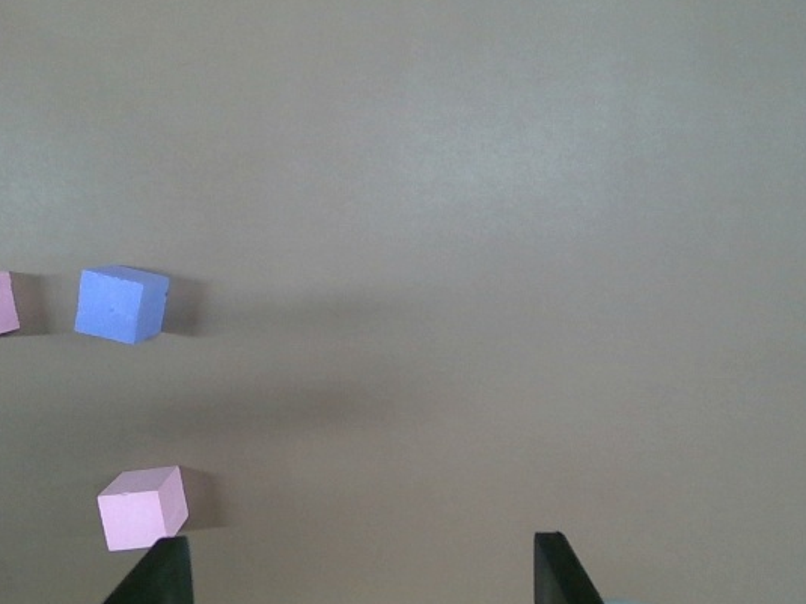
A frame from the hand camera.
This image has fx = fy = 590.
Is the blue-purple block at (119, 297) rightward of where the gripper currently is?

No.

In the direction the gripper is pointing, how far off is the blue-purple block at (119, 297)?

Still 372 millimeters.

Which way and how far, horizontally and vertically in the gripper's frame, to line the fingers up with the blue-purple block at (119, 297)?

Shift 242 millimeters left and 46 millimeters up.

